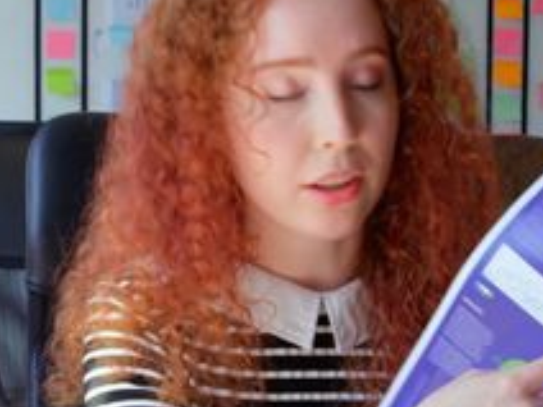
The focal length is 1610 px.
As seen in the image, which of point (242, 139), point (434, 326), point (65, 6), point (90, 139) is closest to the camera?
point (434, 326)

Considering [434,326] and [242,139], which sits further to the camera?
[242,139]

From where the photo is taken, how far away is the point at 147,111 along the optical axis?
1.33 m

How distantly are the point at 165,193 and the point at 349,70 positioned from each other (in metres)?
0.18

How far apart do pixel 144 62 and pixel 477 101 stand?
0.29m

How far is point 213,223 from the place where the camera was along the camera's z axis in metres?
1.27

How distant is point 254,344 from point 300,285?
0.22ft

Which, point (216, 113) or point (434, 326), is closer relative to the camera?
point (434, 326)

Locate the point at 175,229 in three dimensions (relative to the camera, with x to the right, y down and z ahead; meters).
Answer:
(-0.08, 0.02, 1.27)

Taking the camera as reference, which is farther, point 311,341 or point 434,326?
point 311,341

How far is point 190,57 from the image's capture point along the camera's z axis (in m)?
1.29

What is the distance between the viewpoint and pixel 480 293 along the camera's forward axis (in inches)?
40.8

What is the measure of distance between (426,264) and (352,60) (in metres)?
0.20

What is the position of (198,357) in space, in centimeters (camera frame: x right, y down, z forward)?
(-6, 12, 123)

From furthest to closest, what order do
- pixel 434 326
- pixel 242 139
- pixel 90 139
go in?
1. pixel 90 139
2. pixel 242 139
3. pixel 434 326

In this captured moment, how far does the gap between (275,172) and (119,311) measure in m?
0.17

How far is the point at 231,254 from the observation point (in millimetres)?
1268

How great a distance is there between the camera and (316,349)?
4.23ft

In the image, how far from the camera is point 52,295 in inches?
55.8

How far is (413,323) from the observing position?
130cm

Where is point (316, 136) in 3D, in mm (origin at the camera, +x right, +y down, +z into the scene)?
(33, -48, 1175)

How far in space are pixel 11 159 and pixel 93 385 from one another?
3.83 feet

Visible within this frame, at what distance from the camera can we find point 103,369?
120 centimetres
